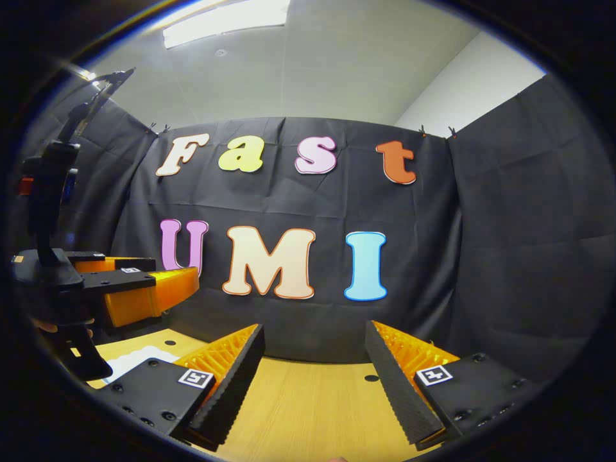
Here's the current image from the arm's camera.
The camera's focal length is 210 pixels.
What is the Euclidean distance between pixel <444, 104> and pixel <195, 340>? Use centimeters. Approximately 286.2 cm
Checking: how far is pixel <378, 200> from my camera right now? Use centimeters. Approximately 85.4 cm
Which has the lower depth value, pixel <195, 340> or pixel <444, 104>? Pixel <195, 340>
